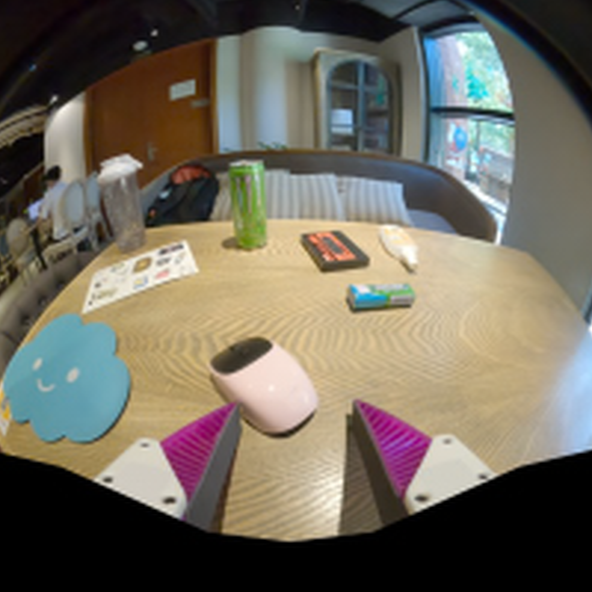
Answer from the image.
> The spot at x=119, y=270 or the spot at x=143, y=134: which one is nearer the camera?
The spot at x=119, y=270.
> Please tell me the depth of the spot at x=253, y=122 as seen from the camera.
2261 millimetres.
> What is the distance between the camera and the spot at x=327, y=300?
325 millimetres.
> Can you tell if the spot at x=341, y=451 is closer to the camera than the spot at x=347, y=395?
Yes.
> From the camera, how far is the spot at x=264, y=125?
2265 millimetres.
